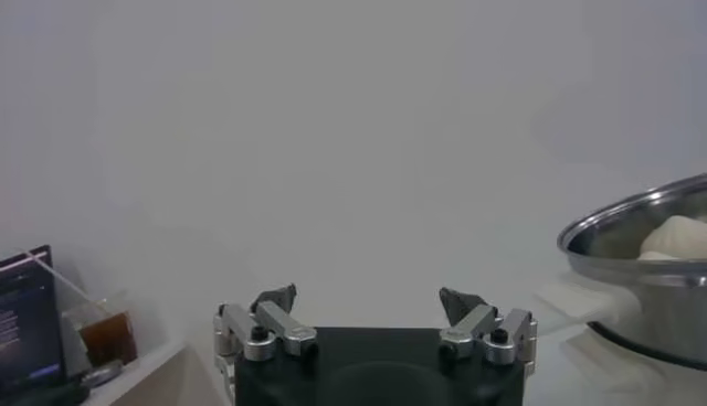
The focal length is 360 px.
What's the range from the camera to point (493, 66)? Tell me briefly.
It's about 0.605 metres away.
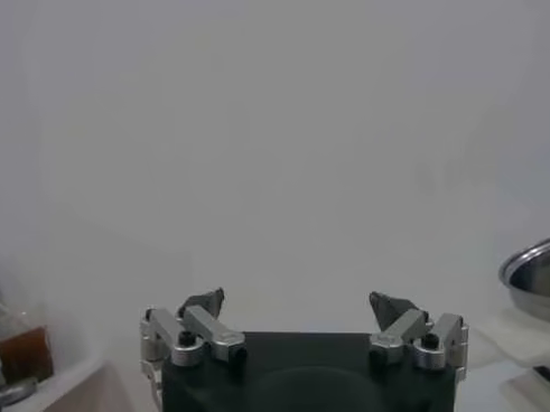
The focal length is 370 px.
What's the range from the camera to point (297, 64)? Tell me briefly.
It's about 0.618 metres away.
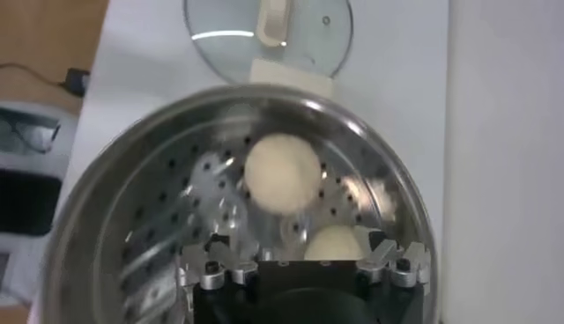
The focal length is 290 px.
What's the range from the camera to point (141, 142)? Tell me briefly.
It's about 0.228 metres away.
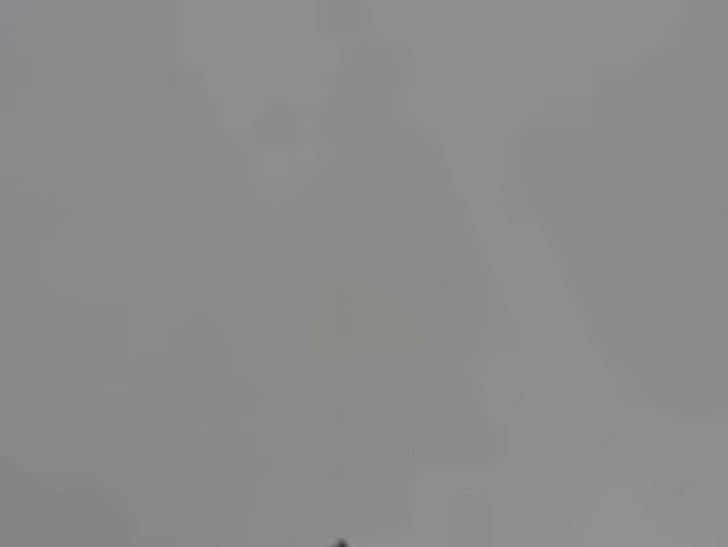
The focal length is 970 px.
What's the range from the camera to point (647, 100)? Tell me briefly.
It's about 0.628 metres away.
